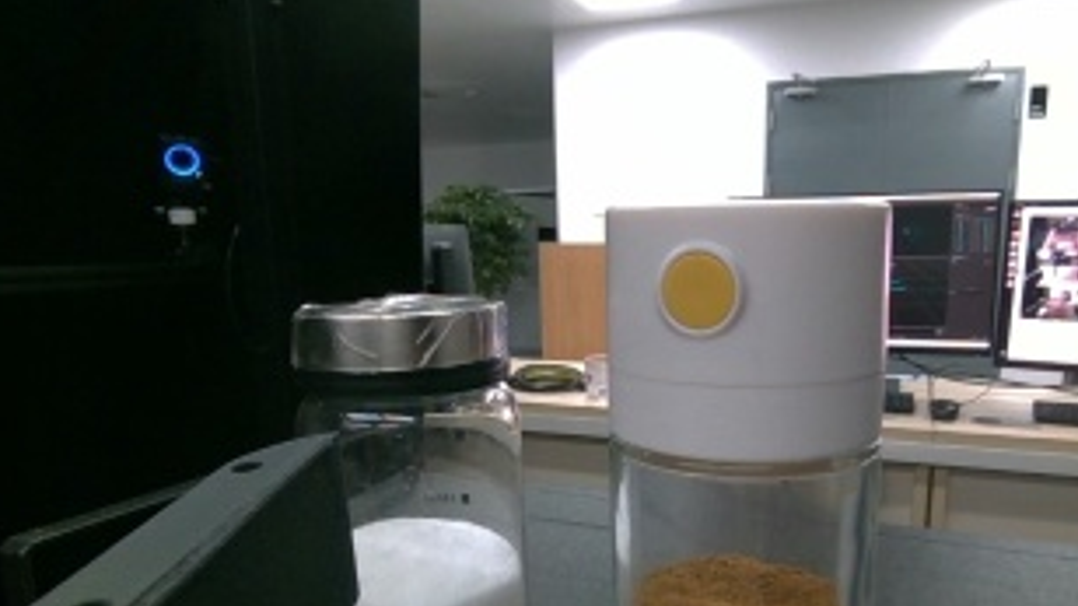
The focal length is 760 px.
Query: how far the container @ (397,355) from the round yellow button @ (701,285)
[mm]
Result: Roughly 89 mm.
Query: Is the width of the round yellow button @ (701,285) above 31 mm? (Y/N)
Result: N.
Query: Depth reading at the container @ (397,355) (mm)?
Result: Roughly 196 mm.
